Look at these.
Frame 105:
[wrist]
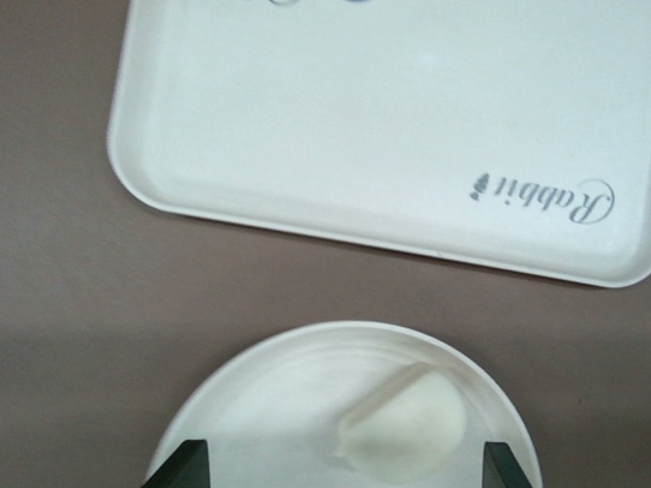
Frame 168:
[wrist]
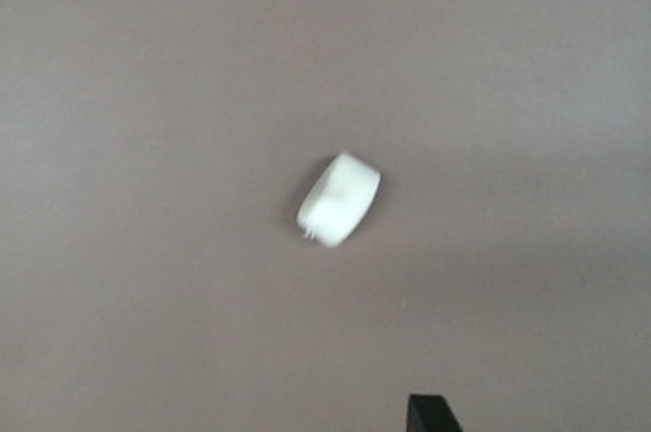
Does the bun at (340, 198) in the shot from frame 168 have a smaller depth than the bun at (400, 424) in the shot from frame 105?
Nope.
